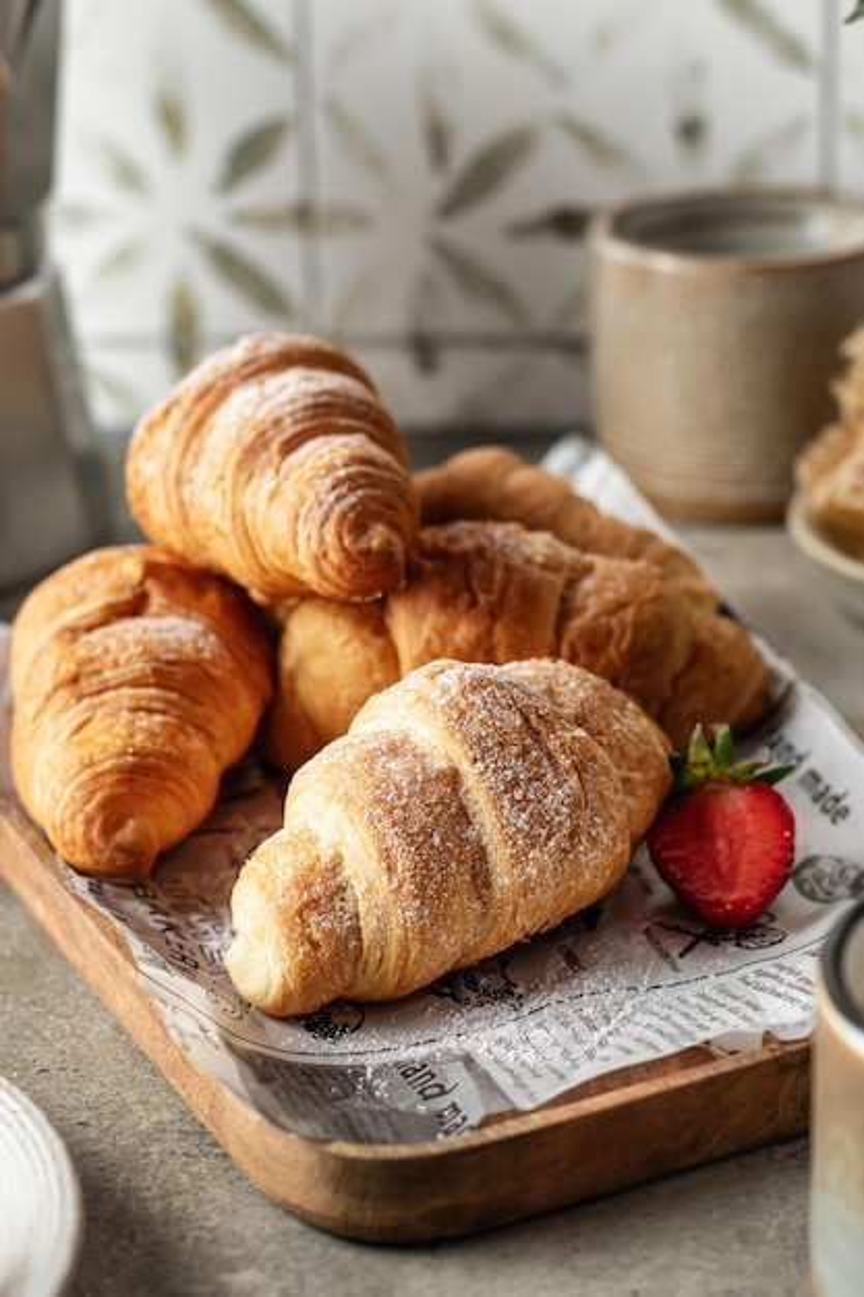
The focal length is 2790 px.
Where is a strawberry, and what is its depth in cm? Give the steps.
Position in the image: (724, 833)
Endpoints: (717, 728), (732, 927)
Apparent span = √((732 − 717)² + (927 − 728)²) = 200 px
True span ≈ 4.5 cm
Distance = focal length × true span / apparent span = 2790 × 4.5 / 200 = 62.8 cm
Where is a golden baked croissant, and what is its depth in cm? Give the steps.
Position in the image: (514, 624)
Endpoints: (282, 641), (742, 628)
Apparent span = √((742 − 282)² + (641 − 628)²) = 460 px
True span ≈ 11.4 cm
Distance = focal length × true span / apparent span = 2790 × 11.4 / 460 = 69.1 cm
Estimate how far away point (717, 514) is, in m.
0.901
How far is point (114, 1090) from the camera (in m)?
0.612
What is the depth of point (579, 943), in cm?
63.5
